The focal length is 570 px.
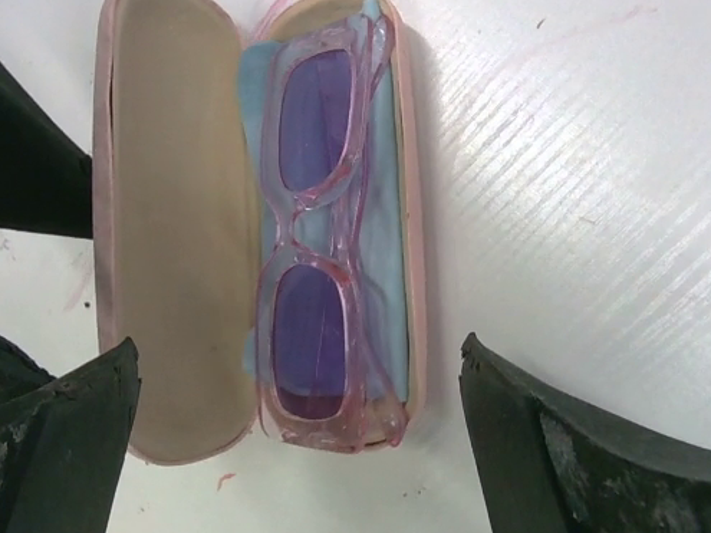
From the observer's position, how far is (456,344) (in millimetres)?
194

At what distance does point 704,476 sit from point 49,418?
0.329ft

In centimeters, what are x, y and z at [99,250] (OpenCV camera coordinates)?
(-7.7, -0.5, 16.5)

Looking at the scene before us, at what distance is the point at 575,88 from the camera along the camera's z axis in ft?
0.595

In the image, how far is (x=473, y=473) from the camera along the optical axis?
0.623ft

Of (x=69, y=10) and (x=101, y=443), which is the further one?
(x=69, y=10)

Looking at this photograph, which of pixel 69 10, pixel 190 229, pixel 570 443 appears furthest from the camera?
pixel 69 10

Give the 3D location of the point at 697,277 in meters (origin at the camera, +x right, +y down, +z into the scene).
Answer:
(0.097, 0.003, 0.165)

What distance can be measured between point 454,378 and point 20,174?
160 mm

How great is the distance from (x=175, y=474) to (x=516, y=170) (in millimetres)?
192

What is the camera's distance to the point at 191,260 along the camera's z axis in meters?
0.190

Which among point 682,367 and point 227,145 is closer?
point 682,367

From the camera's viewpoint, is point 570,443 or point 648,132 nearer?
point 570,443

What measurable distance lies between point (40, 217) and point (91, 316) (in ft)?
0.331

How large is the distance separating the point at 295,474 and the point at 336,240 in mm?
99

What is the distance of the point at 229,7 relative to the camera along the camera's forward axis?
243 mm

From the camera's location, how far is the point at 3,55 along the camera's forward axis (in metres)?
0.315

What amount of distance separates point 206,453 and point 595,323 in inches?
5.18

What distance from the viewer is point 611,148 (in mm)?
176

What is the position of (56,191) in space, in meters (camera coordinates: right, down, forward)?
(-0.100, -0.025, 0.183)

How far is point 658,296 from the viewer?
0.169m

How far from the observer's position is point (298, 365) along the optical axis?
189mm

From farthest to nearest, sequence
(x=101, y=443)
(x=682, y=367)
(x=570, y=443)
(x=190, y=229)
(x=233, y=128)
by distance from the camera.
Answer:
(x=233, y=128)
(x=190, y=229)
(x=682, y=367)
(x=101, y=443)
(x=570, y=443)
